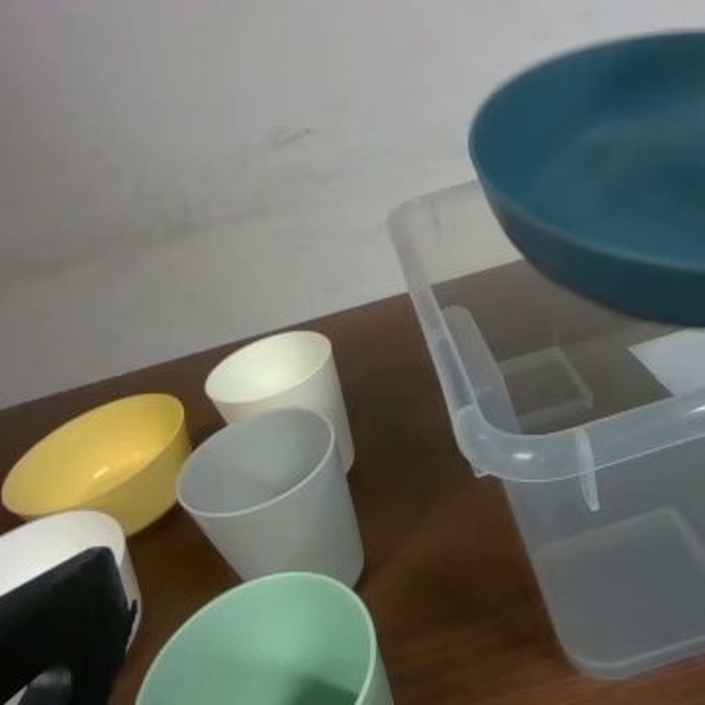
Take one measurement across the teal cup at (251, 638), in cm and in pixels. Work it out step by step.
Physical size ≈ 7.0 cm
Edges: (171, 638), (375, 638)
Size in the image = 375 - 171 = 204 px
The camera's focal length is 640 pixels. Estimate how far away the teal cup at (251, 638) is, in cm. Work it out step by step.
Distance from the camera = focal length · physical size / size in the image = 640 · 7.0 / 204 = 22.0 cm
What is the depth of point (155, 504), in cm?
40.6
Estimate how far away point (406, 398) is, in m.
0.465
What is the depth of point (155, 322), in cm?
61.4
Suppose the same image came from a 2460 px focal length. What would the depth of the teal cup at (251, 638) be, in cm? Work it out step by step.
Distance from the camera = focal length · physical size / size in the image = 2460 · 7.0 / 204 = 84.4 cm
